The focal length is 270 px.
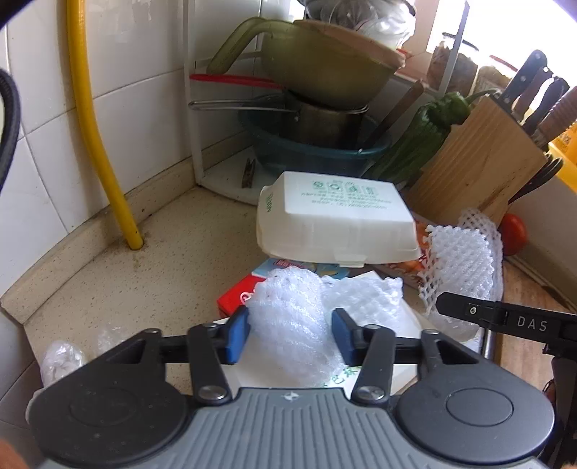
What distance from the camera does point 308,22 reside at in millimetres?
211

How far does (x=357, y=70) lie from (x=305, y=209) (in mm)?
175

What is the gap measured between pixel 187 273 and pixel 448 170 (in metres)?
0.34

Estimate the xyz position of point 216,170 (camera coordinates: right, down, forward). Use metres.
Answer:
(-0.105, -0.112, 0.362)

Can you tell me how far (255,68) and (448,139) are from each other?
0.26 m

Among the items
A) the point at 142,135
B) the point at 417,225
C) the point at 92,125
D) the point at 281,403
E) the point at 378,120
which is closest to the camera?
the point at 281,403

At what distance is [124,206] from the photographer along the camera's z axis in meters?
0.24

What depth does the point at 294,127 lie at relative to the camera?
333 mm

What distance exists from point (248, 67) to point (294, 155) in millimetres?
132

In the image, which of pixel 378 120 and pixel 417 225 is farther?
pixel 378 120

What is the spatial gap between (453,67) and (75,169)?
476 mm

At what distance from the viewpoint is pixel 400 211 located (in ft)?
0.78

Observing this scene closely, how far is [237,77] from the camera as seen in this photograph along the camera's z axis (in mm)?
255

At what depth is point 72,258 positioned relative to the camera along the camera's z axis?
0.23 metres

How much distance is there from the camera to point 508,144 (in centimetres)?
21.9

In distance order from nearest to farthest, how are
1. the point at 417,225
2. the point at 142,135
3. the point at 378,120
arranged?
the point at 142,135, the point at 417,225, the point at 378,120

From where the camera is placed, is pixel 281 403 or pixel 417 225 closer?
pixel 281 403

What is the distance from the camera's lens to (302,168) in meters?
0.33

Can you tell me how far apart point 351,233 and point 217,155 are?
0.804 feet

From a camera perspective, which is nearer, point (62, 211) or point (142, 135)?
point (62, 211)

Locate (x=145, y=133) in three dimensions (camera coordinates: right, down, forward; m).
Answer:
(-0.167, -0.134, 0.256)

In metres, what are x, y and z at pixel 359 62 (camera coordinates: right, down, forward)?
(0.074, -0.201, 0.231)

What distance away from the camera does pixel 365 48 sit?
8.49 inches
